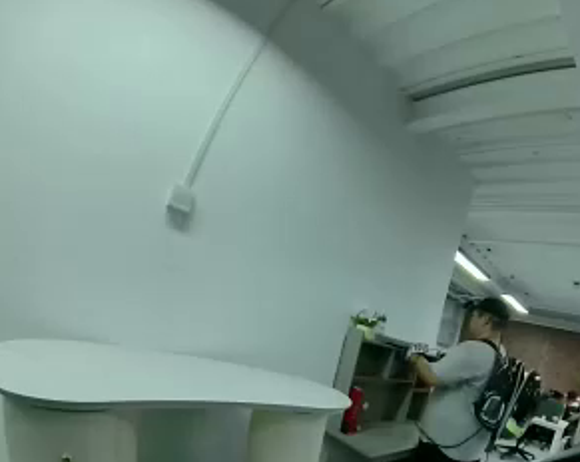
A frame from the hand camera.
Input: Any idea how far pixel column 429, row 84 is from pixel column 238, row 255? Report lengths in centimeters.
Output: About 142 cm
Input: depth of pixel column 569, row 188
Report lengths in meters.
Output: About 1.60 m
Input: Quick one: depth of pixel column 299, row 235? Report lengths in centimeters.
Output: About 149 cm
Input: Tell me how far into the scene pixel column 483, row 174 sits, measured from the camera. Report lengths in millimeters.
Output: About 2043 mm
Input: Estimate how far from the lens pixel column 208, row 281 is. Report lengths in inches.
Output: About 51 in
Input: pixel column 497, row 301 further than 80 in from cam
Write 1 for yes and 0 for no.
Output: 0
